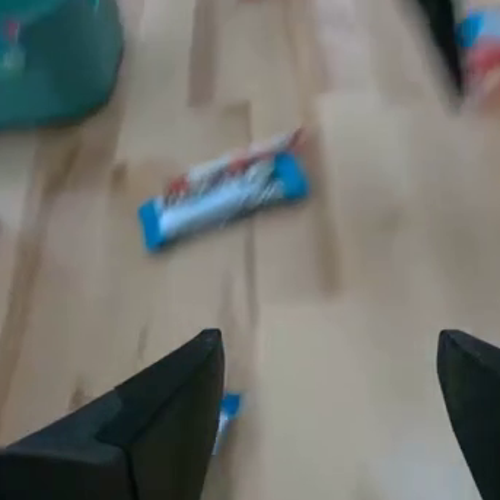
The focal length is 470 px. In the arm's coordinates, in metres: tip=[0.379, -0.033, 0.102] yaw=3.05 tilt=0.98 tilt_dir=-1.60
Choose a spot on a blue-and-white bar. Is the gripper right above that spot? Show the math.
Blue-and-white bar: pixel (223, 190)
Spot straight below the gripper: (337, 460)
Offset right in the picture ≈ -0.055 m
Offset up in the picture ≈ 0.140 m
Picture right, in the arm's axes = (cos(yaw), sin(yaw)) = (cos(3.05), sin(3.05)) = (-0.996, 0.091)
Picture up, in the arm's axes = (-sin(yaw), cos(yaw)) = (-0.091, -0.996)
Move = offset right × picture right + offset up × picture up = -0.055 × (-0.996, 0.091) + 0.140 × (-0.091, -0.996) = (0.042, -0.144) m
Goal = tip + move = (0.379, -0.033) + (0.042, -0.144) = (0.421, -0.177) m
Length of the move = √(0.042² + (-0.144)²) = 0.150 m
Lined up (within 0.02 m)? 0.150 ≥ 0.02, so no
